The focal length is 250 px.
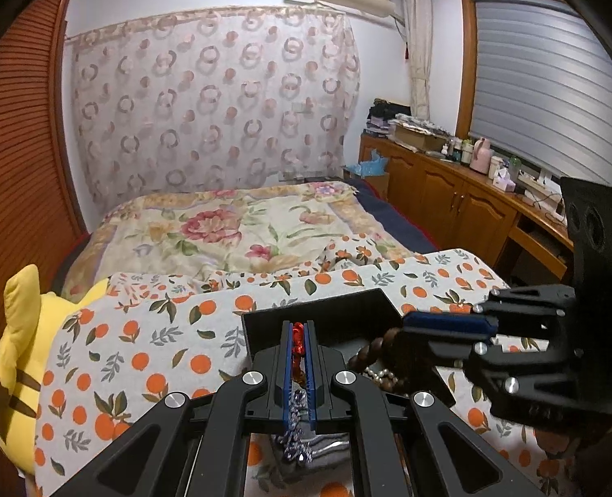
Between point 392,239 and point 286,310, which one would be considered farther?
point 392,239

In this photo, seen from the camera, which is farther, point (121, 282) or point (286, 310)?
point (121, 282)

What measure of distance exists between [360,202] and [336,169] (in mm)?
967

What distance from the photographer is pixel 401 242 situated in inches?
37.68

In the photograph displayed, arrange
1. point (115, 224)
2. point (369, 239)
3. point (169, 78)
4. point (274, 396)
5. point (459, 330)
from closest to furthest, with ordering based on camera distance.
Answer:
point (274, 396) → point (459, 330) → point (369, 239) → point (115, 224) → point (169, 78)

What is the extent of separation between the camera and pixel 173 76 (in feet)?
4.293

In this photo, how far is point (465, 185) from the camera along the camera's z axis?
1235 mm

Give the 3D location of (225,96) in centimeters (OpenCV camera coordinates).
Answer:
(-58.0, -113.9, 155.0)

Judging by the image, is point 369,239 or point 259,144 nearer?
point 369,239

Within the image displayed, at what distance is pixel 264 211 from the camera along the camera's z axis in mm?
1113

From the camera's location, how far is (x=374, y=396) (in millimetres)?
66

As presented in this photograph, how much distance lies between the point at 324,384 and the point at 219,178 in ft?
6.643

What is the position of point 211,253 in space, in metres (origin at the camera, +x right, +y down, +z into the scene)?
(-0.319, 0.014, 0.811)

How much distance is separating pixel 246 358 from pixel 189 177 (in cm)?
189.3

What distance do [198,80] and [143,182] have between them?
2.904 feet

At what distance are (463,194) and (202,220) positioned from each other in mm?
1420

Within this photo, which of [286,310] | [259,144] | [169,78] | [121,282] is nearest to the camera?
[286,310]

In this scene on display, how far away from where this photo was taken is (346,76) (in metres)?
1.725

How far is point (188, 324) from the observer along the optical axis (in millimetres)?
239

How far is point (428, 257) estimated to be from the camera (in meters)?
0.382

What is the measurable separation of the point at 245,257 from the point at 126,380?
0.641 m

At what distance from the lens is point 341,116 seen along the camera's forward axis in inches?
74.76

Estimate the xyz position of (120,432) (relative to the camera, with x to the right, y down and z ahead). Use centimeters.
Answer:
(-15.8, 15.3, 12.5)
